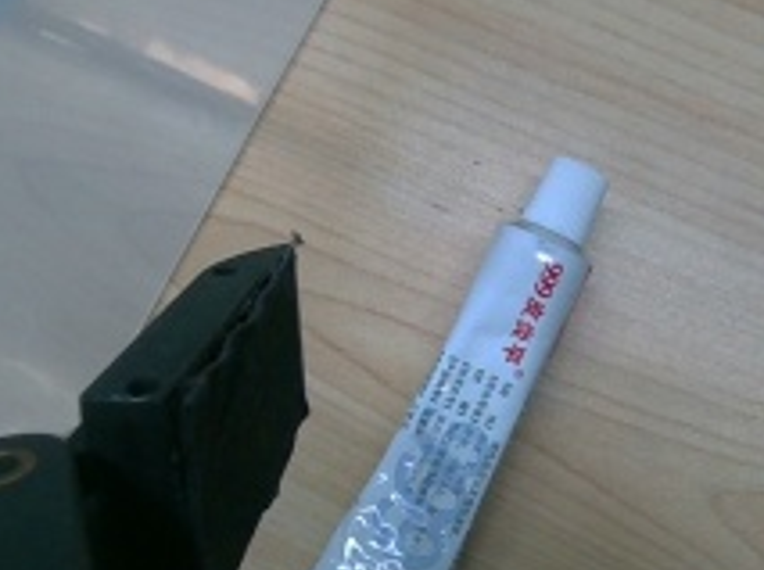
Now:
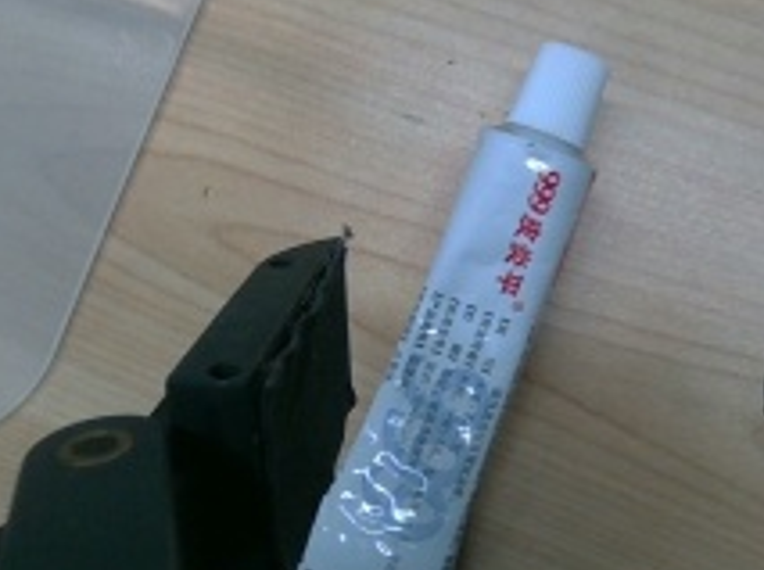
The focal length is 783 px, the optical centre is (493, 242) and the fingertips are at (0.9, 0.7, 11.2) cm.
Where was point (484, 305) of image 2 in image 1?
[491, 370]
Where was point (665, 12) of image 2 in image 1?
[658, 138]
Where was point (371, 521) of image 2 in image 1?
[376, 552]
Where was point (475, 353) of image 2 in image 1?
[480, 410]
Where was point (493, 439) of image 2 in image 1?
[489, 485]
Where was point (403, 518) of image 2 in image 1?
[405, 549]
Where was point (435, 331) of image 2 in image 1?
[448, 389]
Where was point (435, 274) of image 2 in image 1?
[452, 341]
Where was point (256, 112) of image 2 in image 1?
[307, 191]
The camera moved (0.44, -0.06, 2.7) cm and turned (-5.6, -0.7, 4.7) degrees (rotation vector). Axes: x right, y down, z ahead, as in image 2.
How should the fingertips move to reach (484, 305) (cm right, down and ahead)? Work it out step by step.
Same point in image 1: (491, 370)
Lens distortion: small
With the camera's turn undone = (491, 370) rotated by (5.6, 0.7, -4.7) degrees = (508, 292)
Parallax in x = 508 − 484 = 24 px
Pixels from centre = 508 − 493 = 15 px
Depth = (focal length × move right − pixels from centre × move ahead) / parallax = (783 × 0.44 − 15 × 2.7) / 24 = (344.52 − 40.5) / 24 = 304.02 / 24 = 12.7 cm
Right of the camera = (x − centre x) × depth / focal length = (484 − 493) × 12.7 / 783 = -0.1 cm
Down from the camera = (y − centre y) × depth / focal length = (305 − 242) × 12.7 / 783 = 1.0 cm
From the fingertips = (right, down, depth) − fingertips = (-0.1, 1.0, 12.7) − (0.9, 0.7, 11.2) = (-1.0, 0.3, 1.5) cm
Is that point where the fingertips would close? maybe
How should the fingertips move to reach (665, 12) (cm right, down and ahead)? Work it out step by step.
Same point in image 1: (658, 138)
Lens distortion: small
With the camera's turn undone = (658, 138) rotated by (5.6, 0.7, -4.7) degrees = (659, 45)
Parallax in y = 45 − 12 = 33 px
Pixels from centre = 45 − 242 = -197 px
Depth = (focal length × move down − pixels from centre × move ahead) / parallax = (783 × (-0.06) − (-197) × 2.7) / 33 = (-46.98 − (-531.9)) / 33 = 484.92 / 33 = 14.7 cm
Right of the camera = (x − centre x) × depth / focal length = (665 − 493) × 14.7 / 783 = 3.2 cm
Down from the camera = (y − centre y) × depth / focal length = (12 − 242) × 14.7 / 783 = -4.3 cm
From the fingertips = (right, down, depth) − fingertips = (3.2, -4.3, 14.7) − (0.9, 0.7, 11.2) = (2.3, -5.0, 3.5) cm
Is that point where the fingertips would close? no
